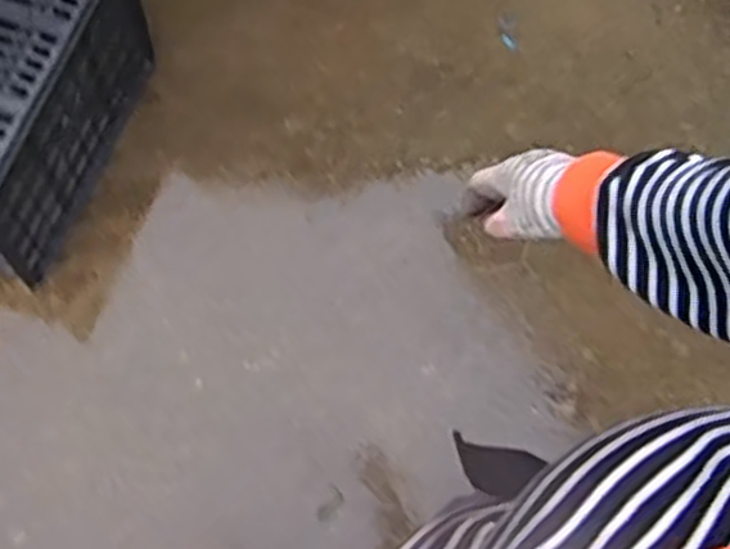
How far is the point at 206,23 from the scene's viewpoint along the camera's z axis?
1.655m

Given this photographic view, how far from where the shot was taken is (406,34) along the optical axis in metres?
1.639

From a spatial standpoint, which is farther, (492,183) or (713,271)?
(492,183)

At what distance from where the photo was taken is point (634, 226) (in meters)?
0.576

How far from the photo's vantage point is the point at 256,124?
153.2 cm

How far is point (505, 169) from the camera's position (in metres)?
0.670

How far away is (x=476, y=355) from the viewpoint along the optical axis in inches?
56.68

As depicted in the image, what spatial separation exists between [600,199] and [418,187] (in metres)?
0.943

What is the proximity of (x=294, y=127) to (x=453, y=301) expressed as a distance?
39.7 cm

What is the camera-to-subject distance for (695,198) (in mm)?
544

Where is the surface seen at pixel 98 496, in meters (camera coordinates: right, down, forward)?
(-0.391, 0.325, 1.321)

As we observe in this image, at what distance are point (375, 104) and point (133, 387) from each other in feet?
2.085

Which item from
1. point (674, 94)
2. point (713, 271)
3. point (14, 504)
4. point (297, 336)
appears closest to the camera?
point (713, 271)

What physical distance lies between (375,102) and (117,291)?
0.553m

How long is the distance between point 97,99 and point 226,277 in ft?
1.173

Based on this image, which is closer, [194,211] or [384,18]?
[194,211]

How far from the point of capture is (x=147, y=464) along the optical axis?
1346 millimetres

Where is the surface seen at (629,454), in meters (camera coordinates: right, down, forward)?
(0.087, 0.059, 0.319)

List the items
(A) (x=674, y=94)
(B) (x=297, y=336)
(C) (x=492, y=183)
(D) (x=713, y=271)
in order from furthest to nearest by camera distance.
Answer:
(A) (x=674, y=94), (B) (x=297, y=336), (C) (x=492, y=183), (D) (x=713, y=271)

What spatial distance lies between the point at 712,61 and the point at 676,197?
4.014 ft

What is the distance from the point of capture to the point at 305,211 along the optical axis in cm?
150.2

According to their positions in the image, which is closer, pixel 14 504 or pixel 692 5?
pixel 14 504

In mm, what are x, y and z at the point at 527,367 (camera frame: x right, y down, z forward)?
(246, 140, 1440)
